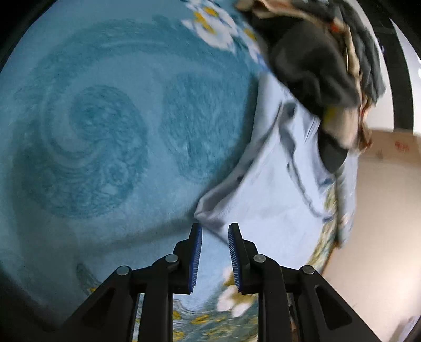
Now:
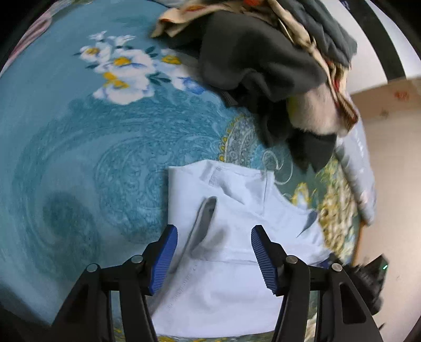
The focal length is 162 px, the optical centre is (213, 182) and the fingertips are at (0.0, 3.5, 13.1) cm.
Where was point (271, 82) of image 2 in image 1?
[323, 90]
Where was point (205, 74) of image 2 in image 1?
[277, 59]
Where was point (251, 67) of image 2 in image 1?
[313, 72]
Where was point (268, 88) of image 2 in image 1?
[320, 93]
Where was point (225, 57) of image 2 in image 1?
[298, 55]
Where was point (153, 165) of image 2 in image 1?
[226, 107]
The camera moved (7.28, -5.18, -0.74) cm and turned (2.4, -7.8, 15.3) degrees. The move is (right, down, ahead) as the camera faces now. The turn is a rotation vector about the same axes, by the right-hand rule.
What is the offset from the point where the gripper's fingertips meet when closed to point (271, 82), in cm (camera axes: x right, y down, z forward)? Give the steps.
Same point in image 1: (323, 90)
Lens distortion: too large to triangulate
Depth by eye ≈ 15.4 cm
Right of the camera ≈ 6.8 cm
Down from the camera ≈ -11.7 cm
From the fingertips = (right, down, depth) - fingertips = (6.8, -11.7, 15.4) - (0.0, 3.5, 13.1) = (6.8, -15.2, 2.3) cm
Is that point where the fingertips would close? no
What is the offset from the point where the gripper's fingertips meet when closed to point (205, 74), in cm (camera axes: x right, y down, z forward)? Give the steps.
Same point in image 1: (277, 59)
Lens distortion: too large to triangulate
Depth by eye ≈ 18.2 cm
Right of the camera ≈ -1.1 cm
Down from the camera ≈ -14.6 cm
From the fingertips = (right, down, depth) - fingertips = (-1.1, -14.6, 18.2) - (0.0, 3.5, 13.1) = (-1.1, -18.1, 5.1) cm
Is that point where the fingertips would close? no
